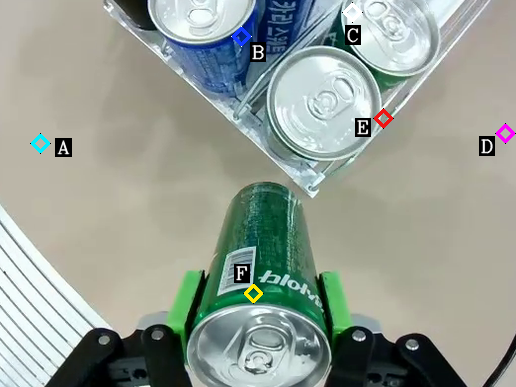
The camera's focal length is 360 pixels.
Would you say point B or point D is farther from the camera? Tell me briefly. point D
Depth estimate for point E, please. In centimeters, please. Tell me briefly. 29.3 cm.
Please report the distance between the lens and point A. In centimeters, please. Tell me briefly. Somewhere near 29.6 cm.
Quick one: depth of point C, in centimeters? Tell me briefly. Roughly 15.2 cm from the viewpoint.
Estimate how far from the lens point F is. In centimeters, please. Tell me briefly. I'd estimate 10.8 cm.
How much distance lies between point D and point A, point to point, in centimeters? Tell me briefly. ~45.8 cm
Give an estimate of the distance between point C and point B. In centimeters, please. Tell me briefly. Best guess: 5.5 cm.
